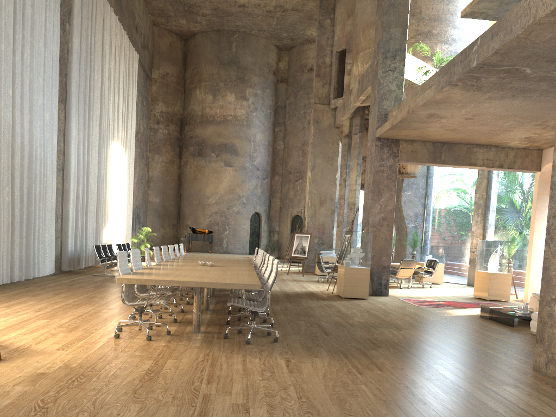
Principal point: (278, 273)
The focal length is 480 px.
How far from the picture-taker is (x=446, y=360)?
5488mm

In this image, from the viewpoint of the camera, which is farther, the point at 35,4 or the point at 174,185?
the point at 174,185

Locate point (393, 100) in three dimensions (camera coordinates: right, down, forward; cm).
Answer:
(280, -416, 1152)

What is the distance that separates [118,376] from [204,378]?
0.75 meters

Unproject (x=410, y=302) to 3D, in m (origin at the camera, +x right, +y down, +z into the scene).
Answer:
(3.02, 0.66, 10.87)

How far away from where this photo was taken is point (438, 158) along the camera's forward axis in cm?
1170

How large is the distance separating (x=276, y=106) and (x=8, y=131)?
18.8 meters

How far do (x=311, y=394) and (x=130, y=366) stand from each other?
176cm

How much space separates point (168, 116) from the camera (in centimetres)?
2486

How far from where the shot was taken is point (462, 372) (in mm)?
4995

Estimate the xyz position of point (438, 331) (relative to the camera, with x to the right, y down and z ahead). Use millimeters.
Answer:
(2476, 899, 7339)

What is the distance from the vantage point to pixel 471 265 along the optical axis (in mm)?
16577

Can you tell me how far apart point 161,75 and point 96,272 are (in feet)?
47.3

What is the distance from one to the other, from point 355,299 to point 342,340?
4691 mm

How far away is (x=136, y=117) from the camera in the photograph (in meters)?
21.1

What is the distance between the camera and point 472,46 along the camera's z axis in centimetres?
731

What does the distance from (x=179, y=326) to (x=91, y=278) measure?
6511mm

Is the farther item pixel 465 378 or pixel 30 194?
pixel 30 194

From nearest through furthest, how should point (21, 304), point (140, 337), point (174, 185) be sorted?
point (140, 337) → point (21, 304) → point (174, 185)

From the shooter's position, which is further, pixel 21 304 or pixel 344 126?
pixel 344 126

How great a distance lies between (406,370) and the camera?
4939 mm

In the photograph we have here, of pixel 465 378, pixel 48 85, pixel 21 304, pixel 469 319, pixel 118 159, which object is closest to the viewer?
pixel 465 378

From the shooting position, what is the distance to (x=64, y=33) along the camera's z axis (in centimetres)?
1247
